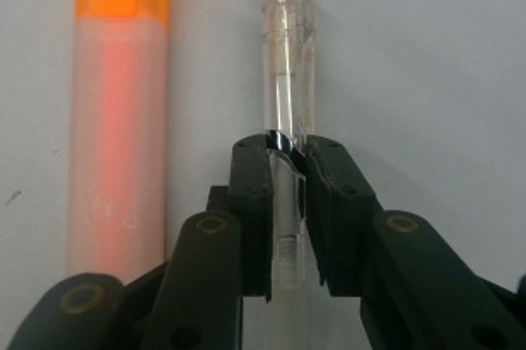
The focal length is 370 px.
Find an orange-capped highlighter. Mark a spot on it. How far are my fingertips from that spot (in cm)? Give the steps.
Where the fingertips would meet: pixel (283, 166), depth: about 11.2 cm
Orange-capped highlighter: pixel (116, 183), depth: about 10.0 cm
Forward = object depth - fingertip depth = 10.0 - 11.2 = -1.2 cm
Right of the fingertips: about -4.6 cm
Down from the fingertips: about 0.4 cm
Straight-line distance = sqrt(forward^2 + right^2 + down^2) = sqrt((-1.2)^2 + (-4.6)^2 + 0.4^2) = 4.8 cm
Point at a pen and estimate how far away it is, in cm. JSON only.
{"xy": [287, 4], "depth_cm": 9.7}
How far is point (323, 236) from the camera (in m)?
0.08
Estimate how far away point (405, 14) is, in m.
0.12
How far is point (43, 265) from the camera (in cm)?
11.2
